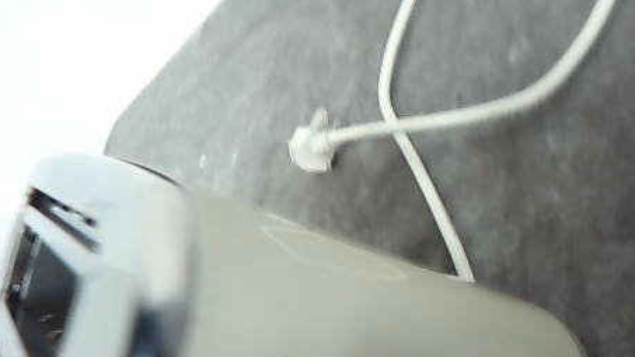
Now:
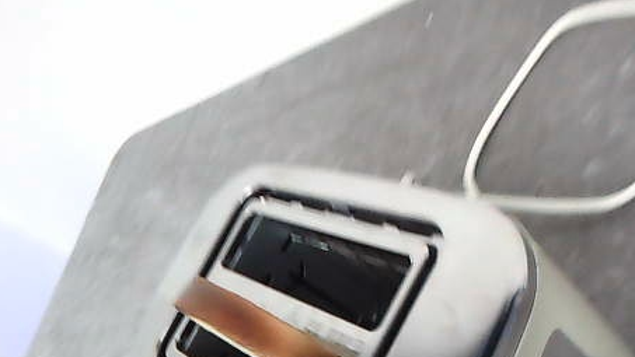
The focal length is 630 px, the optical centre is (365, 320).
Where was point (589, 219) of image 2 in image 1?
[517, 124]
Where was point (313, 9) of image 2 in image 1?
out of view
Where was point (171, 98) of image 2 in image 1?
[132, 77]
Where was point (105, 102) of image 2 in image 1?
[76, 98]
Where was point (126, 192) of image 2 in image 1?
hidden
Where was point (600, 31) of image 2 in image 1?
out of view
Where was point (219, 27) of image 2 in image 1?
out of view
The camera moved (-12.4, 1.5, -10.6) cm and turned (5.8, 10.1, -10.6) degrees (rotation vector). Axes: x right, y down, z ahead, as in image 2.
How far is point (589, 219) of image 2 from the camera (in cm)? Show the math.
Same point in image 1: (517, 124)
Lens distortion: small
Corrected for the turn = (517, 124) rotated by (-5.8, -10.1, 10.6) degrees = (427, 216)
Shift in x = 427 - 589 = -162 px
Pixels from centre = 427 - 365 = 62 px
Depth = (focal length · move right - pixels from centre · move ahead) / shift = (630 · (-12.4) - 62 · (-10.6)) / (-162) = (-7812 - (-657.2)) / (-162) = -7154.8 / (-162) = 44.2 cm
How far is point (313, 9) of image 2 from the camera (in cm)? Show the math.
Same point in image 1: out of view, so can't triangulate
Estimated depth ≈ 74.1 cm
